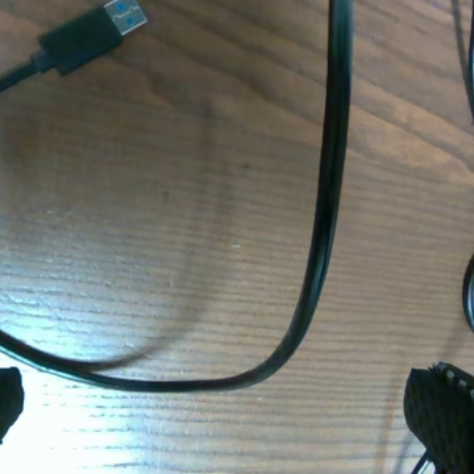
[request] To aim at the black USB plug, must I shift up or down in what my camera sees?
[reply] up
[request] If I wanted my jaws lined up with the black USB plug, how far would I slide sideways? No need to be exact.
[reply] 48 millimeters to the left
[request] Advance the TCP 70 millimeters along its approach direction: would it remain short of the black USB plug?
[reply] yes
